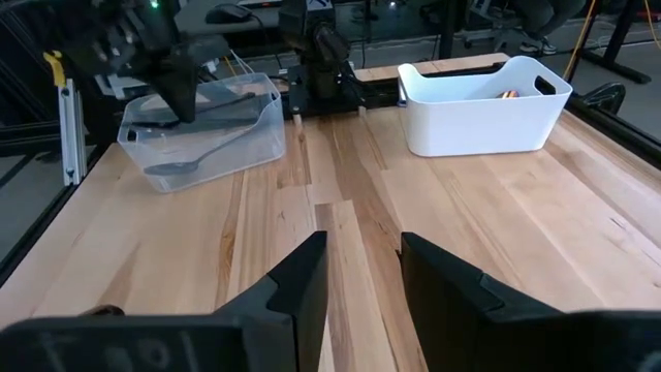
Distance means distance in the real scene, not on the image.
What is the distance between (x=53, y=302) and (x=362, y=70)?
23.71 inches

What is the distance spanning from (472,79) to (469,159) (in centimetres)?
14.8

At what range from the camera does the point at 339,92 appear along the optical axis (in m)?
0.556

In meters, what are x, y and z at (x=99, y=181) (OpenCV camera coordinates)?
(-0.327, -0.006, 0.456)

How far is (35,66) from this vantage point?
2.074 metres

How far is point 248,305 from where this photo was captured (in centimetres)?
6.1

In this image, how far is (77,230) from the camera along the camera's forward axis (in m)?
0.382

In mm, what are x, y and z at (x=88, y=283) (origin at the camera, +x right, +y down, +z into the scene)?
(-242, 95, 322)

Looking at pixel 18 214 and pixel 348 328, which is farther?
pixel 18 214

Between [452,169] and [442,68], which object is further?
[442,68]

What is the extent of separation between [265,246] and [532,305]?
307 millimetres

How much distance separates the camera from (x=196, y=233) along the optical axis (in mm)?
367

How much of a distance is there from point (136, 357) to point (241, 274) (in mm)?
299

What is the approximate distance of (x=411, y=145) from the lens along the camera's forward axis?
44.9cm

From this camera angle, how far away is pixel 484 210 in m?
0.362

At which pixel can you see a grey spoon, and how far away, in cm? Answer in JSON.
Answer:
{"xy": [184, 166], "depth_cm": 42.0}

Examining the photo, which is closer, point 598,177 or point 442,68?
point 598,177

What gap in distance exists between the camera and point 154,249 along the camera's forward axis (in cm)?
35.2
